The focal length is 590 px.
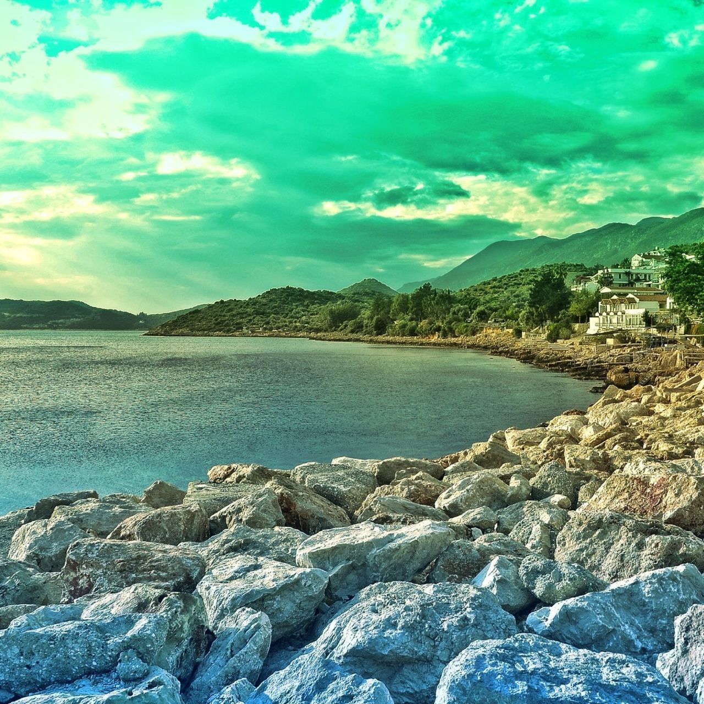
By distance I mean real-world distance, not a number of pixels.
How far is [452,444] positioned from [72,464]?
1333 centimetres

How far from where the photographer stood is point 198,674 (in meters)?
4.12

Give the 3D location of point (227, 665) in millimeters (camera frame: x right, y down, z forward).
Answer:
(-854, 2159, 4082)

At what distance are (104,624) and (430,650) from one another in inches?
88.5

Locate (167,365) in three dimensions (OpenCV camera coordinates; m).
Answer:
(-22.11, 1.61, 71.06)

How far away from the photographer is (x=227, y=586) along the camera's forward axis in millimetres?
4859

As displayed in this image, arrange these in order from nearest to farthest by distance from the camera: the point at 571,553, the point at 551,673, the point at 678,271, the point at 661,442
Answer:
the point at 551,673 → the point at 571,553 → the point at 661,442 → the point at 678,271

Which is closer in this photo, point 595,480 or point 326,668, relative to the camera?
point 326,668

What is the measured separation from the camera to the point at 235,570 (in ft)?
17.2

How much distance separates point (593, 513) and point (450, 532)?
1.48 meters

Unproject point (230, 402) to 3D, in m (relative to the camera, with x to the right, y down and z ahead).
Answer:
(-7.19, 3.02, 35.16)

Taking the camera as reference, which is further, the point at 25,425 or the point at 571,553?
the point at 25,425

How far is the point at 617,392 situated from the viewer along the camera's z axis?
29.4 metres

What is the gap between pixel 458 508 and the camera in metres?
7.98

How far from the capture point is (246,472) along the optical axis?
35.3ft

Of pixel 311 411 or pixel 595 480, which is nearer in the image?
pixel 595 480

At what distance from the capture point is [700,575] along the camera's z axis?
4695 mm

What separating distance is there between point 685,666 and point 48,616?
4350mm

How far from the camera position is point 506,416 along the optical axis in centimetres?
2900

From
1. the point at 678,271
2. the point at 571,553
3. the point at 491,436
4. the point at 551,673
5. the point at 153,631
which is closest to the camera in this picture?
the point at 551,673

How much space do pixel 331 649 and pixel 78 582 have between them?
259cm

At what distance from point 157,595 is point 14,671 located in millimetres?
1037

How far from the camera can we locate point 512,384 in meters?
44.2
